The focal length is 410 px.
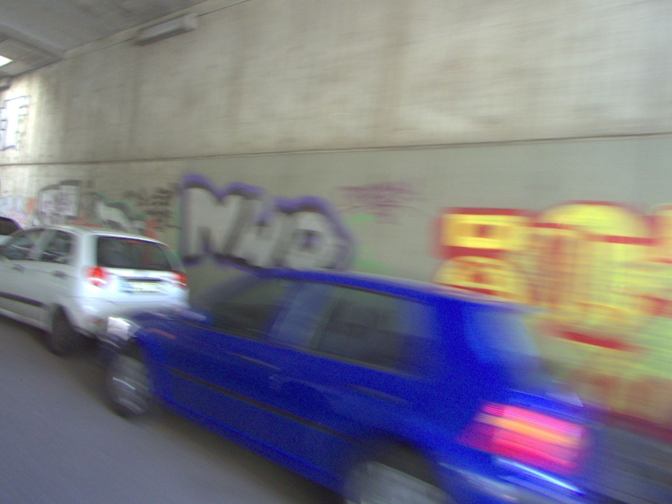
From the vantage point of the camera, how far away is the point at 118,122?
8479mm

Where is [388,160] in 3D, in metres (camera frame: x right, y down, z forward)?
(0.63, -1.03, 4.88)

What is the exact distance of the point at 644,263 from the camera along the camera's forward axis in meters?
3.35

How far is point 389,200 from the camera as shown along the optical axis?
4.81 m

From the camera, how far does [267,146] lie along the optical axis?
6.05 meters

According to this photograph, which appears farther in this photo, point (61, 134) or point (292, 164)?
point (61, 134)

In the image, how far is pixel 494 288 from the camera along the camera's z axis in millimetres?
4029

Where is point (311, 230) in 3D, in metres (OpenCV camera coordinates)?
(-0.30, -0.27, 5.41)

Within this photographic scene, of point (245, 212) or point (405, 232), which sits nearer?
point (405, 232)

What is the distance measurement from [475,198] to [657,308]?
183 centimetres

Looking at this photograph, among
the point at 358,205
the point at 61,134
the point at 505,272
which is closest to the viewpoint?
the point at 505,272

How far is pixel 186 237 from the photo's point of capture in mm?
6928

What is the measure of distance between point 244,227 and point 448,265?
10.3 feet

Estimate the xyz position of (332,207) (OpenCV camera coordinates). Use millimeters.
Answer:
(-33, -542, 5263)

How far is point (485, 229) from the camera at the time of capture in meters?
4.14

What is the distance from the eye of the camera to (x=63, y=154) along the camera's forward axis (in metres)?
9.76

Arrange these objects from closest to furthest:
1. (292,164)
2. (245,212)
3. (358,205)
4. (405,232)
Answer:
(405,232), (358,205), (292,164), (245,212)

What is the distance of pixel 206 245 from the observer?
663 centimetres

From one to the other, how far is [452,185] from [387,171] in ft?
2.79

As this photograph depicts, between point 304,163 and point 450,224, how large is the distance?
2220mm

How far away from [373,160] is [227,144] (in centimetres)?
270

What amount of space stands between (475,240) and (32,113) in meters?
11.7

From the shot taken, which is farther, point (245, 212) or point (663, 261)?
point (245, 212)
